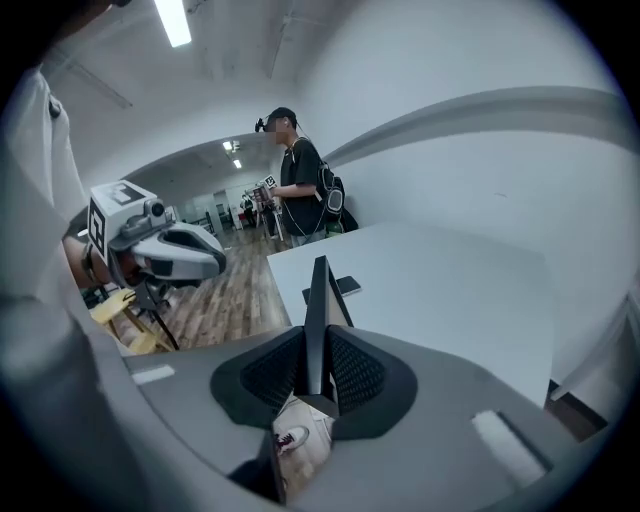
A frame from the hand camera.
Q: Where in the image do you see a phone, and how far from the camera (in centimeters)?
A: [345, 285], 44.7 cm
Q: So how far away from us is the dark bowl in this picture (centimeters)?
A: I don't see any dark bowl in this image.
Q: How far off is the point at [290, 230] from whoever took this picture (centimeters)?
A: By my estimate, the point at [290, 230] is 112.3 cm from the camera.
